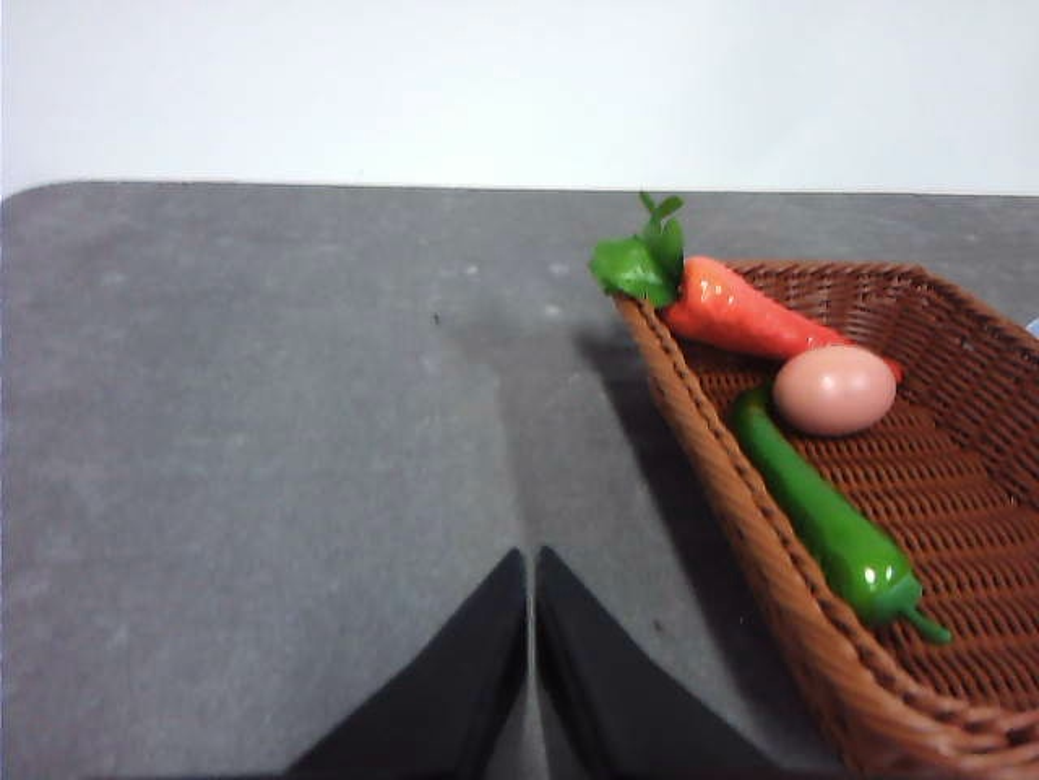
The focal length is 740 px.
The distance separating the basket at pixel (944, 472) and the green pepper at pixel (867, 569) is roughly 134 mm.
